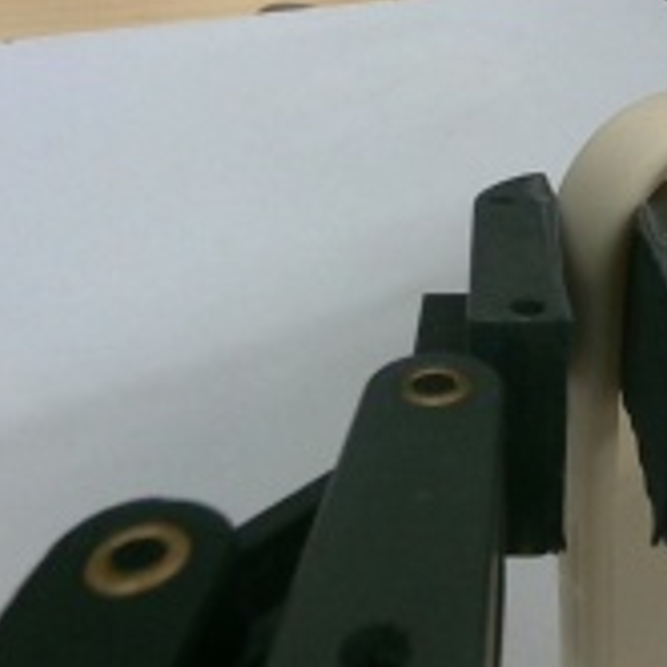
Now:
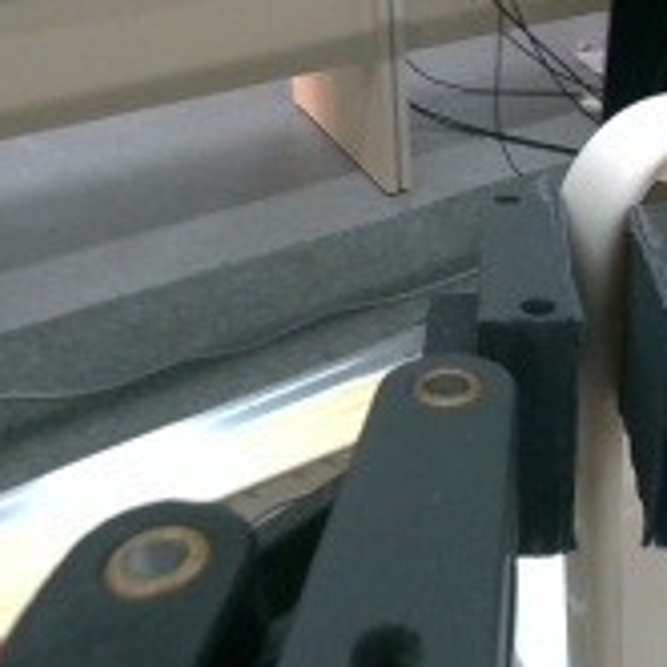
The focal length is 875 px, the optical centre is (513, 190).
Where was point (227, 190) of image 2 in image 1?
out of view
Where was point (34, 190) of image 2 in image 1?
out of view
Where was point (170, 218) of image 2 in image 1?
out of view
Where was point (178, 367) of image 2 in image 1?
out of view
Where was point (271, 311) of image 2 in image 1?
out of view
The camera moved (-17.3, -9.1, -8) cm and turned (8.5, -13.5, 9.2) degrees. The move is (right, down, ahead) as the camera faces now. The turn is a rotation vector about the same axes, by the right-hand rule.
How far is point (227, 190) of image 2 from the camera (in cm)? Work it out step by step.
Same point in image 1: out of view, so can't triangulate
Depth ≈ 196.7 cm
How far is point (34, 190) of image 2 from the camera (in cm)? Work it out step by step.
Same point in image 1: out of view, so can't triangulate
Depth ≈ 196.3 cm
